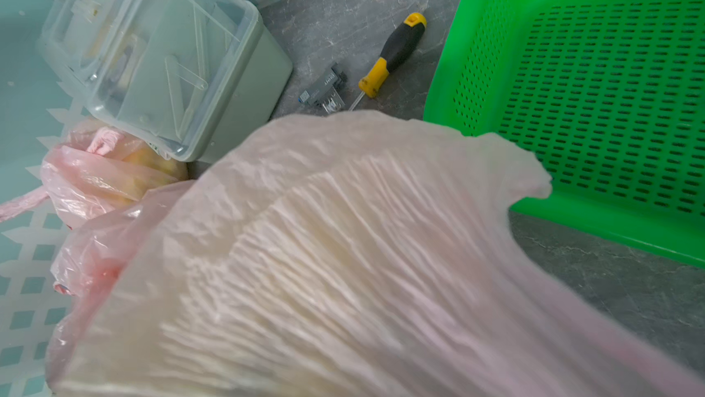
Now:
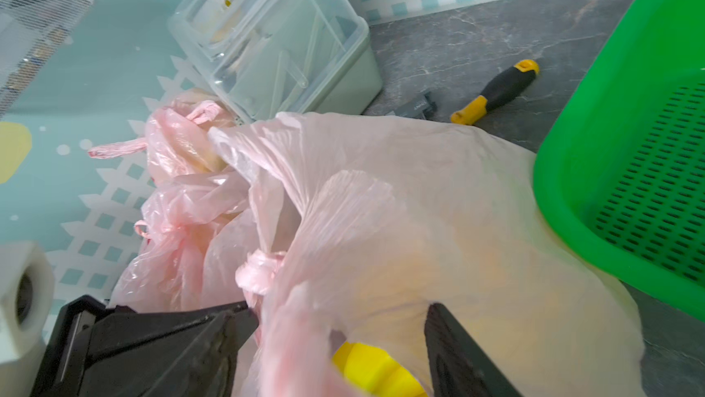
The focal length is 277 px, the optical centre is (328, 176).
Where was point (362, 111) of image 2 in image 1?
[277, 99]
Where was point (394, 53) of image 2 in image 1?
[298, 29]
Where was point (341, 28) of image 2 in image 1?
[228, 16]
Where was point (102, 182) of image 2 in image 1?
[14, 244]
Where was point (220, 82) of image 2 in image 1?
[101, 108]
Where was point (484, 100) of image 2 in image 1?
[384, 61]
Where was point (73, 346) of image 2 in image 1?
moved
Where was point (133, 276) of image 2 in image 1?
[62, 343]
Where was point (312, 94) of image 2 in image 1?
[216, 94]
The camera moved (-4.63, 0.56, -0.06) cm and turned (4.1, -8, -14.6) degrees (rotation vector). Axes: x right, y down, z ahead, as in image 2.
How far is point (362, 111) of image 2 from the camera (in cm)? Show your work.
Match in image 1: (277, 99)
Lens distortion: small
Without the rotation = (277, 99) rotated by (-4.1, 8, 14.6) degrees = (334, 115)
Disparity in x = 334 - 362 = -28 px
Pixels from centre = 334 - 328 = 6 px
Depth = (focal length × move right - pixels from centre × move ahead) / disparity = (277 × (-4.63) - 6 × (-0.06)) / (-28) = (-1282.51 - (-0.36)) / (-28) = -1282.15 / (-28) = 45.8 cm
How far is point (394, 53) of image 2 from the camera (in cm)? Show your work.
Match in image 1: (298, 29)
Lens distortion: small, but non-square pixels can throw off triangulation
Estimated depth ≈ 49.8 cm
